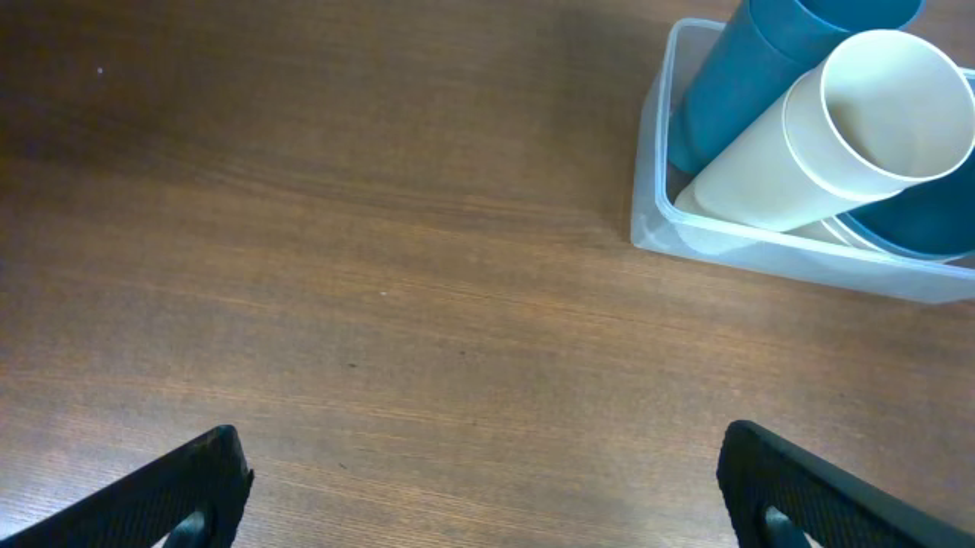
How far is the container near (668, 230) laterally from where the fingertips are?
right by 0.142 meters

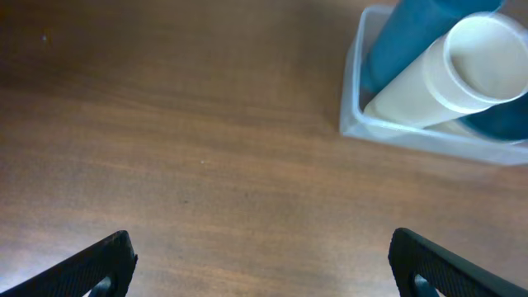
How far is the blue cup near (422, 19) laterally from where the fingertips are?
right by 0.173 meters

